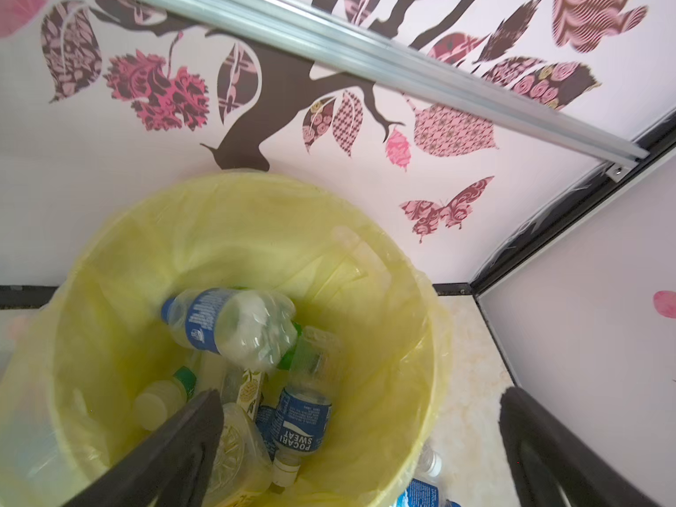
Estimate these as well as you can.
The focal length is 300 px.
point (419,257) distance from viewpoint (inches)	27
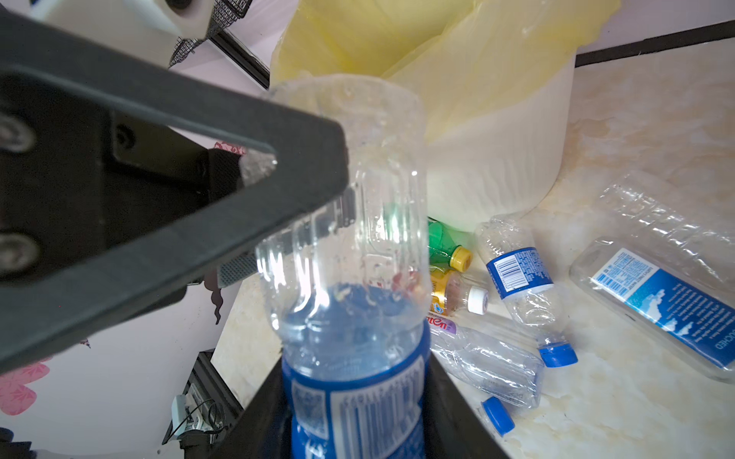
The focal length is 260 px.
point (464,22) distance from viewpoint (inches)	5
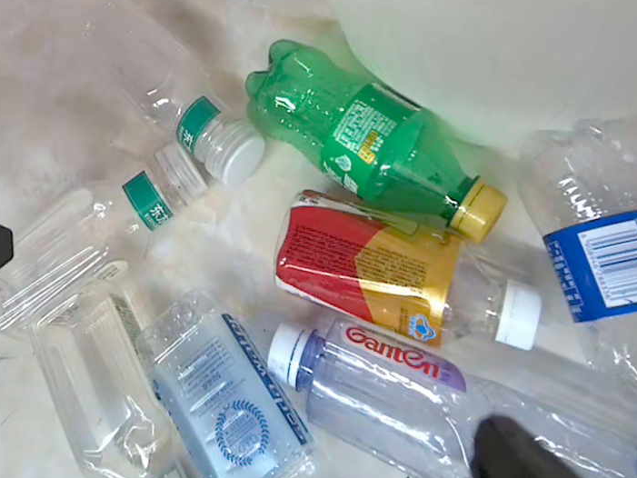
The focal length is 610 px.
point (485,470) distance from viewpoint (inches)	4
